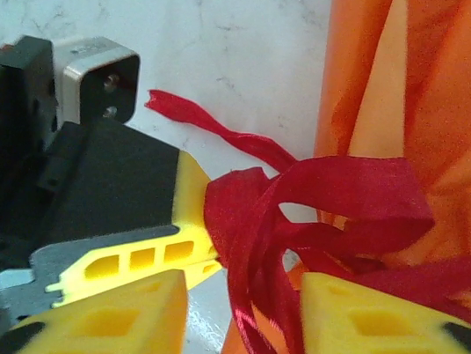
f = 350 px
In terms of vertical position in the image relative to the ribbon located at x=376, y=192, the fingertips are further down.
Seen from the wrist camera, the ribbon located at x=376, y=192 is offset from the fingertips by 4 cm right.
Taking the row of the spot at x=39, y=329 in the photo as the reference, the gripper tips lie above it.
